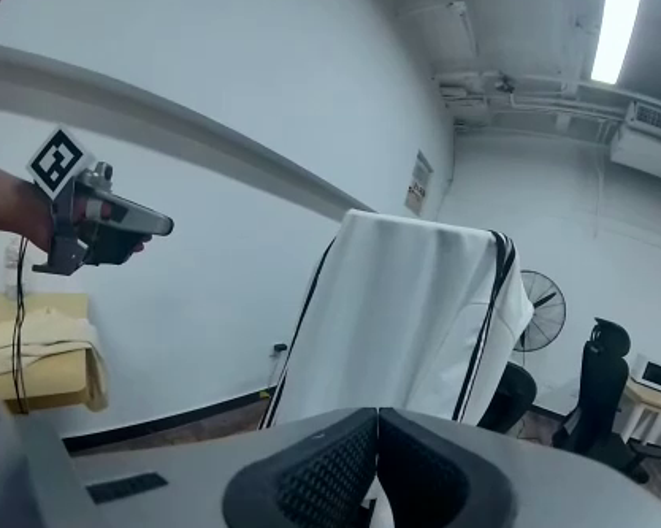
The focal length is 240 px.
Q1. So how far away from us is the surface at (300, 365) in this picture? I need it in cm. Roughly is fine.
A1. 39

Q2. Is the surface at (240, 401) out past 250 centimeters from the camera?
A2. No

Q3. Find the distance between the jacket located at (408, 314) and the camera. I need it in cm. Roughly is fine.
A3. 30

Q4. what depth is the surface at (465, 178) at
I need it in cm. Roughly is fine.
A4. 256

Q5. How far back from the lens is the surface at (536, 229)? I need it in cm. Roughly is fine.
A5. 199

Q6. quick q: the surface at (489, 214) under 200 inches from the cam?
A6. Yes

